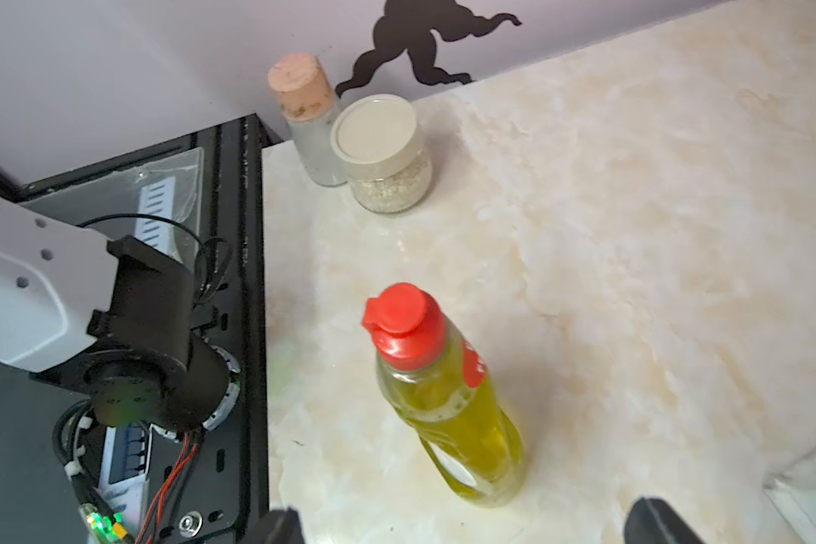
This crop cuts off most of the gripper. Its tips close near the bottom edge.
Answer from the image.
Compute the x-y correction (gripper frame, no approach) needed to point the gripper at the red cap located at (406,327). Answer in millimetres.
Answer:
left 24 millimetres, then down 23 millimetres
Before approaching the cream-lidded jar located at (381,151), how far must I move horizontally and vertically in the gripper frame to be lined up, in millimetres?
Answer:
left 76 millimetres, then down 38 millimetres
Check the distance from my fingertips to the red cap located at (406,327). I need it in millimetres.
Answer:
102 millimetres
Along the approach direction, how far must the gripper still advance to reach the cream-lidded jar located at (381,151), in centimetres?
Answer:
35.7 centimetres
